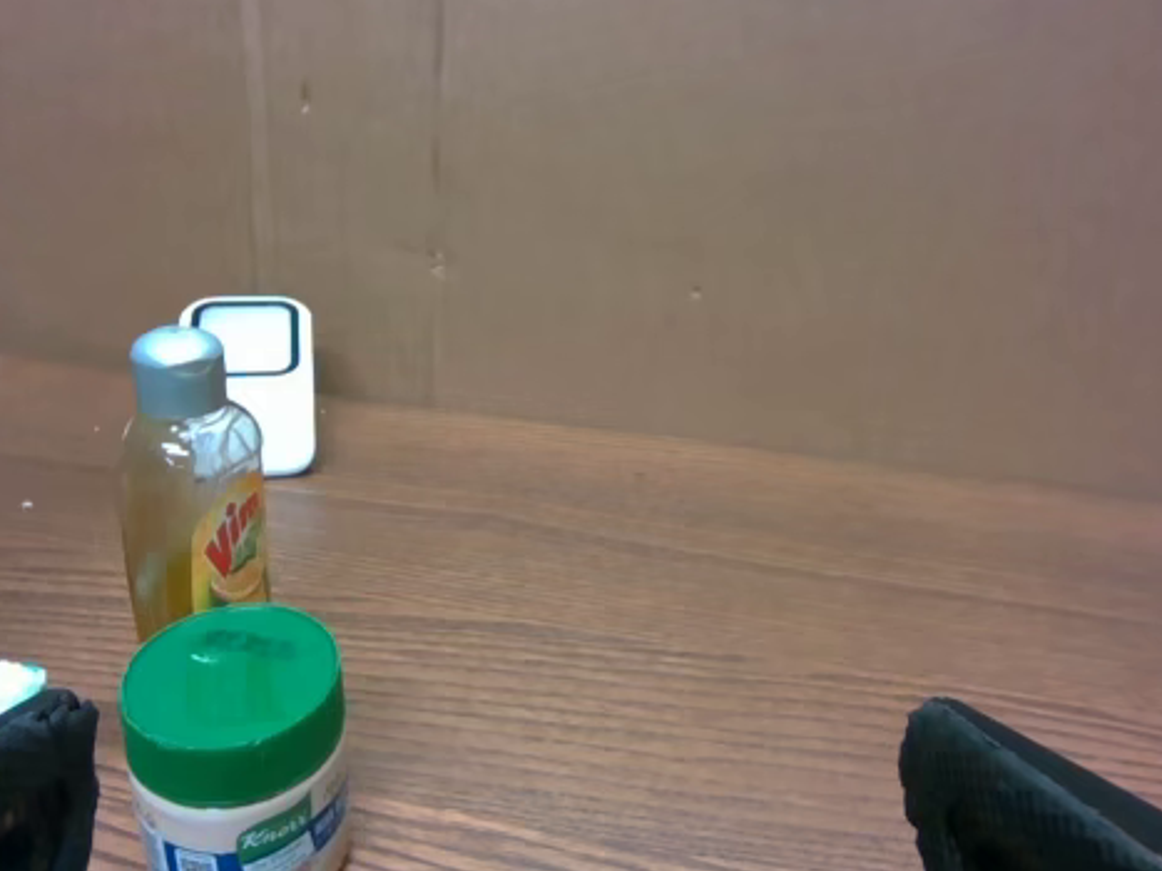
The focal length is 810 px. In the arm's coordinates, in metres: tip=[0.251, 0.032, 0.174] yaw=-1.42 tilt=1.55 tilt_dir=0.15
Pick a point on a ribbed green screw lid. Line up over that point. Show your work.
Ribbed green screw lid: pixel (235, 707)
Spot straight below the gripper: below the image
Gap right in the image ~ -0.078 m
Gap up in the image ~ 0.106 m
Image right, in the arm's axes = (cos(yaw), sin(yaw)) = (cos(-1.42), sin(-1.42)) = (0.150, -0.989)
Image up, in the arm's axes = (-sin(yaw), cos(yaw)) = (0.989, 0.150)
Move = gap right * image right + gap up * image up = -0.078 * (0.150, -0.989) + 0.106 * (0.989, 0.150) = (0.093, 0.093) m
Target = tip + move = (0.251, 0.032) + (0.093, 0.093) = (0.344, 0.125) m
Length of the move = sqrt(0.093**2 + 0.093**2) = 0.132 m
Lined up before the move (within 0.02 m)? 0.132 >= 0.02, so no
